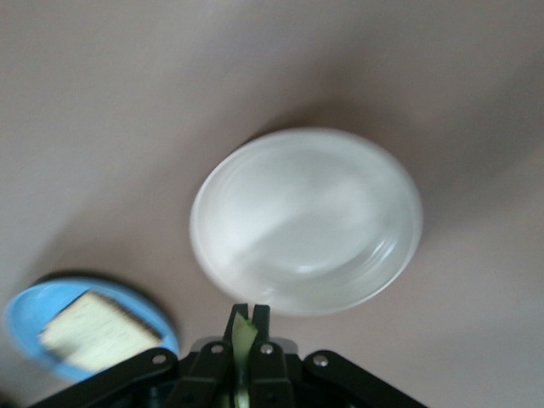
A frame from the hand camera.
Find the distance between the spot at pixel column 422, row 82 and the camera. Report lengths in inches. 9.6 inches.
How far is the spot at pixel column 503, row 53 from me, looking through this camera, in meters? 0.231 meters.
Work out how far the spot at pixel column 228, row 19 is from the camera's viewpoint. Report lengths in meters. 0.231 meters.
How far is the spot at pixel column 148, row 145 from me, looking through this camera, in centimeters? 28.6 centimeters.
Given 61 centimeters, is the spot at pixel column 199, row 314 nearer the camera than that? Yep.
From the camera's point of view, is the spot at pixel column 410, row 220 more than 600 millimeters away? Nope.
